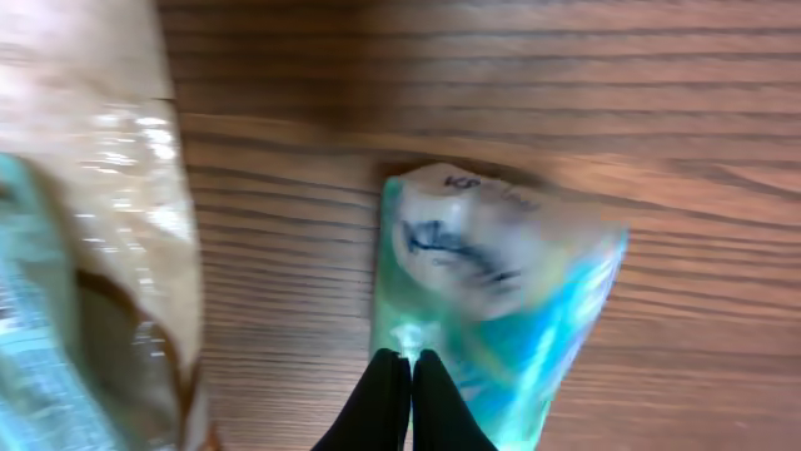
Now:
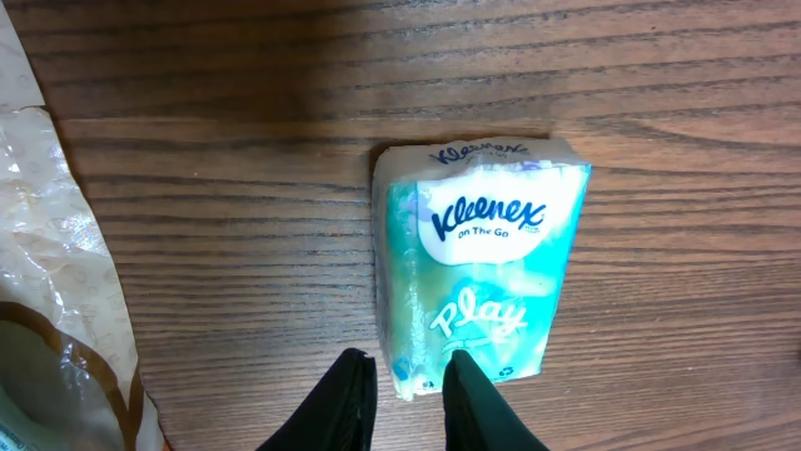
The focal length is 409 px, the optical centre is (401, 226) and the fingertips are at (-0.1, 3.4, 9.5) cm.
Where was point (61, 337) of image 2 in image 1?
[140, 314]
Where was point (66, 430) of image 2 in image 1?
[131, 402]
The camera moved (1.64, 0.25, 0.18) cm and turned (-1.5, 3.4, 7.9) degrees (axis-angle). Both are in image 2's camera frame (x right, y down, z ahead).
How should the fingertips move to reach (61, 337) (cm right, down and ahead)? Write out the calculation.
Match in image 1: (140, 314)
Lens distortion: small
Corrected for the turn = (140, 314) rotated by (1.5, -3.4, -7.9) degrees = (121, 344)
Parallax in x = 121 − 61 = 60 px
Pixels from centre = 121 − 401 = -280 px
Depth = (focal length × move right − pixels from centre × move ahead) / parallax = (409 × 1.64 − (-280) × 0.18) / 60 = (670.76 − (-50.4)) / 60 = 721.16 / 60 = 12.0 cm
Right of the camera = (x − centre x) × depth / focal length = (61 − 401) × 12.0 / 409 = -10.0 cm
Down from the camera = (y − centre y) × depth / focal length = (337 − 226) × 12.0 / 409 = 3.3 cm
From the fingertips = (right, down, depth) − fingertips = (-10.0, 3.3, 12.0) − (-0.1, 3.4, 9.5) = (-9.9, -0.1, 2.5) cm
Between the fingers? no
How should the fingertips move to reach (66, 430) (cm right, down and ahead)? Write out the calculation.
Match in image 1: (131, 402)
Lens distortion: small
Corrected for the turn = (131, 402) rotated by (1.5, -3.4, -7.9) degrees = (126, 434)
Parallax in x = 126 − 66 = 60 px
Pixels from centre = 126 − 401 = -275 px
Depth = (focal length × move right − pixels from centre × move ahead) / parallax = (409 × 1.64 − (-275) × 0.18) / 60 = (670.76 − (-49.5)) / 60 = 720.26 / 60 = 12.0 cm
Right of the camera ≈ -10.0 cm
Down from the camera ≈ 6.1 cm
From the fingertips = (right, down, depth) − fingertips = (-10.0, 6.1, 12.0) − (-0.1, 3.4, 9.5) = (-9.9, 2.7, 2.5) cm
Between the fingers? no
